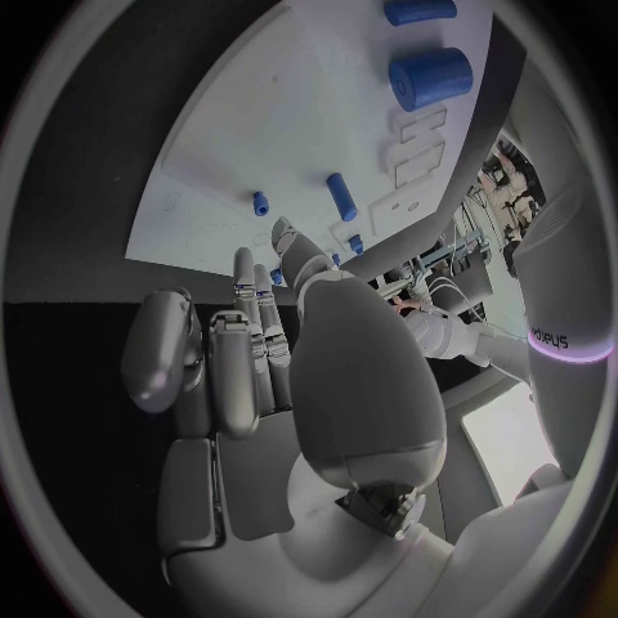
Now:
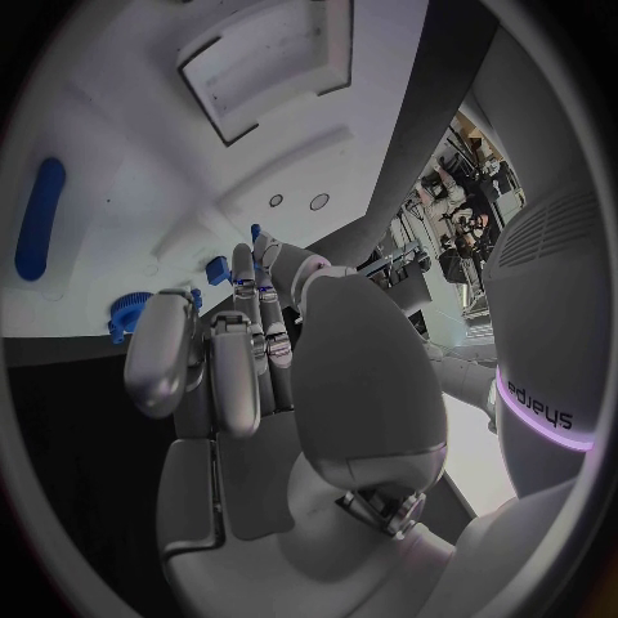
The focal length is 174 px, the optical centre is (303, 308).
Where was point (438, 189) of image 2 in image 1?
[499, 175]
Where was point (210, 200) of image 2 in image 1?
[368, 203]
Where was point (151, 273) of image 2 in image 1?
[319, 239]
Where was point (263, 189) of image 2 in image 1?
[392, 200]
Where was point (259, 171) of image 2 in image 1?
[392, 192]
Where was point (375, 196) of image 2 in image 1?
[443, 199]
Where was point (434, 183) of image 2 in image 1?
[495, 168]
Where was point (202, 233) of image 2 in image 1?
[357, 219]
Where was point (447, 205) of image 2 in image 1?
[509, 193]
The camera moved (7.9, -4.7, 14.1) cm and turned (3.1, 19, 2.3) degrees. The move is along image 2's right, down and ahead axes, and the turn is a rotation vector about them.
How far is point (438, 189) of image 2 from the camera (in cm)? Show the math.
Match in image 1: (499, 175)
Lens distortion: too large to triangulate
Estimated depth ≈ 200.2 cm
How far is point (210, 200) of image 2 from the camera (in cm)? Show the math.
Match in image 1: (368, 203)
Lens distortion: too large to triangulate
Estimated depth ≈ 10.9 cm
